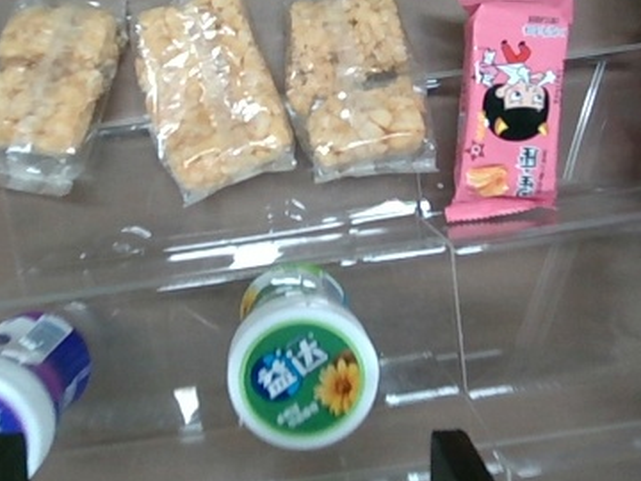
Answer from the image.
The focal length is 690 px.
(1) Distance from the end of the fingers to the green gum, please.
(A) 4 inches
(B) 2 inches
Solution: A
